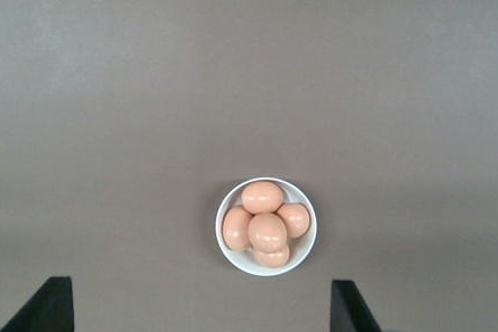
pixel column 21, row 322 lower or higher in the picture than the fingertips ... lower
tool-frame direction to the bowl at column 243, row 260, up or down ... down
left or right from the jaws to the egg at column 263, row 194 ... right
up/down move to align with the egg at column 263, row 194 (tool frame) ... 5.8 cm down
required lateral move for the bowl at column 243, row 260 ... right
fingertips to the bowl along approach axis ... 35.1 cm
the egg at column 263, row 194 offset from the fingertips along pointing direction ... 34.6 cm
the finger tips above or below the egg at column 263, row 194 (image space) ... below
